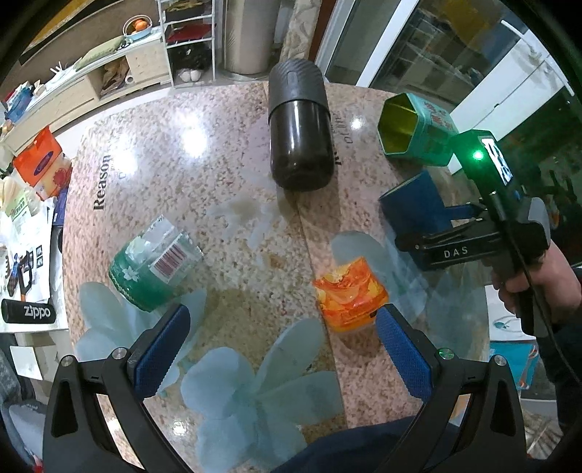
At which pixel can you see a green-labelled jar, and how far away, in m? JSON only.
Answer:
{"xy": [153, 266], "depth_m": 0.156}

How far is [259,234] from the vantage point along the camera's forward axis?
0.240m

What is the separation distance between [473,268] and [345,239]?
10.65 inches

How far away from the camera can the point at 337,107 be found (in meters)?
0.314

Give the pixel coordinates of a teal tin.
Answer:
(415,127)

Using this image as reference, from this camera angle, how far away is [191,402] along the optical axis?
18.1cm

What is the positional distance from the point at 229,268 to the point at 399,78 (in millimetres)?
2280

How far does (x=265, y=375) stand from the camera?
8.05 inches

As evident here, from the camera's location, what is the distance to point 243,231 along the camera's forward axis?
0.782 ft

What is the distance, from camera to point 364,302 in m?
0.174

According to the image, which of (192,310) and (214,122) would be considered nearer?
(192,310)

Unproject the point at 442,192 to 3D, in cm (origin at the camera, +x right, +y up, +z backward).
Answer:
(27.4, 8.7, -31.4)

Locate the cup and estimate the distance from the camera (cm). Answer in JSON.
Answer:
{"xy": [415, 211], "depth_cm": 22.4}

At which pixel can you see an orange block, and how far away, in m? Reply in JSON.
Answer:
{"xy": [349, 295], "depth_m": 0.178}

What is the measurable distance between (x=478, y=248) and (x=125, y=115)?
1.593ft

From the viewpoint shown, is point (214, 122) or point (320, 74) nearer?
point (320, 74)

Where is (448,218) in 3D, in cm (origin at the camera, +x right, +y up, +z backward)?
(20.4, 2.9, -22.7)

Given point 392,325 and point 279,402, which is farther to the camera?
point 279,402

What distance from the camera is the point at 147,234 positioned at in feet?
0.525

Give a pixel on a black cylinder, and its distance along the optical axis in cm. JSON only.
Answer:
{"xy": [298, 124], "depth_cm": 20.6}

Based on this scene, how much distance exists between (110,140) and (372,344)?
46.2 centimetres

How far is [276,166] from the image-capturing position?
0.698ft
